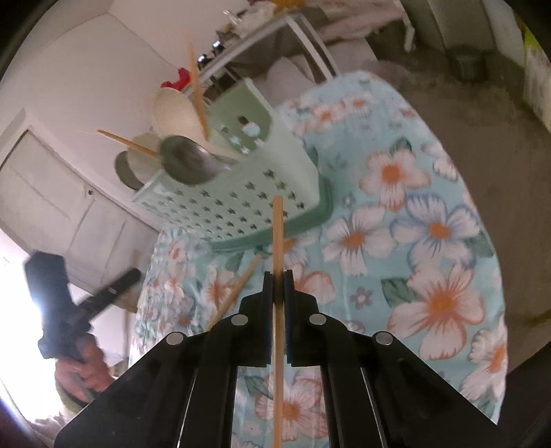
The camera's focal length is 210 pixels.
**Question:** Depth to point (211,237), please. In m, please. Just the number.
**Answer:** 0.26

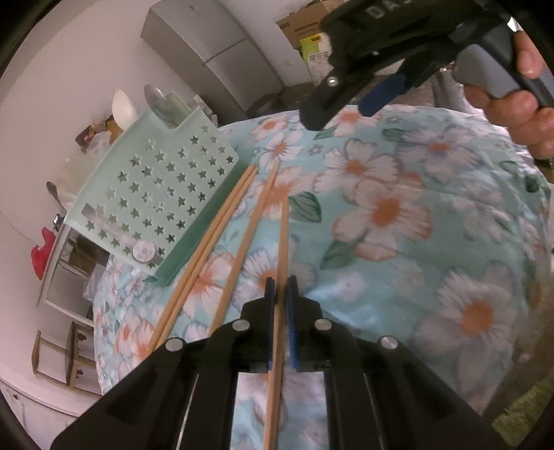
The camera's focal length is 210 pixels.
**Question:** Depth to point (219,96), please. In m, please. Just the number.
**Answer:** 1.69

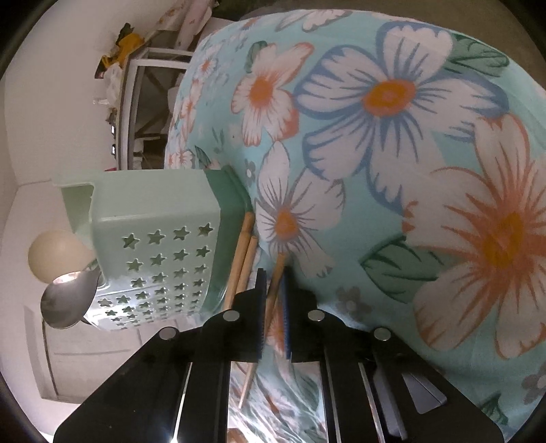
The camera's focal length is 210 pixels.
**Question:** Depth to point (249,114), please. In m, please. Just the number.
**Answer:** 0.12

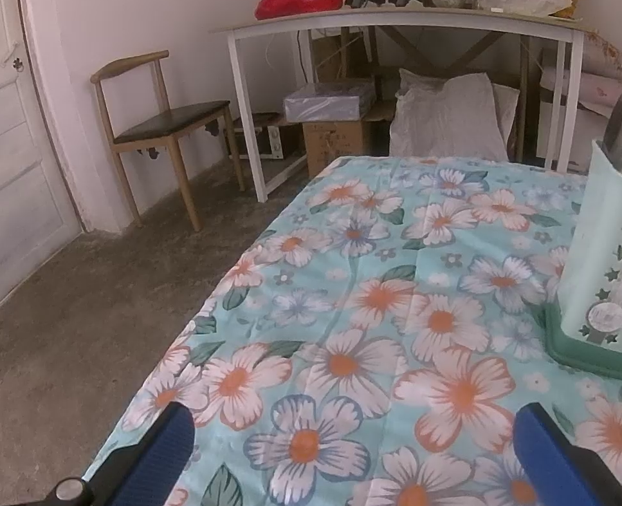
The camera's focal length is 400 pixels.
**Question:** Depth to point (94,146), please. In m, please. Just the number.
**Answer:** 1.42

